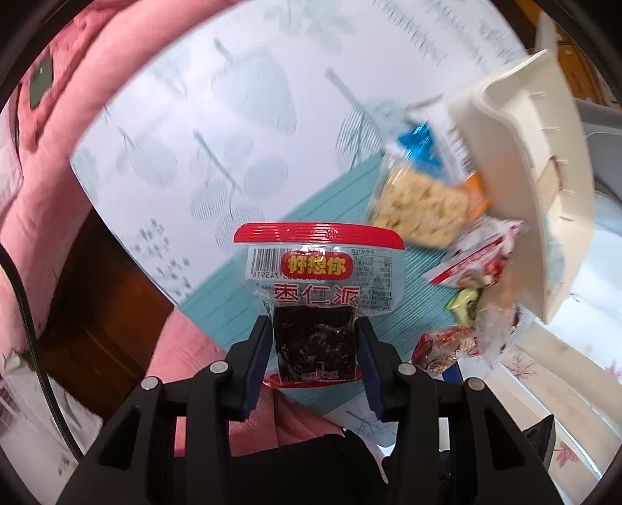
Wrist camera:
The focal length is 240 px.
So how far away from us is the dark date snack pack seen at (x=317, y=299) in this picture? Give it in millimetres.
118
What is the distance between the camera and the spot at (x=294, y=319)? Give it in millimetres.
118
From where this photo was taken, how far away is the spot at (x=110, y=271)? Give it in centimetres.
79
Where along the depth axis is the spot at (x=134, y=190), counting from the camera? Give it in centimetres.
16
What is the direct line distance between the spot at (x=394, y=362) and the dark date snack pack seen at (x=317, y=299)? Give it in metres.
0.05
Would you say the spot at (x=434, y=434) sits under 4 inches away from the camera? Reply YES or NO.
YES
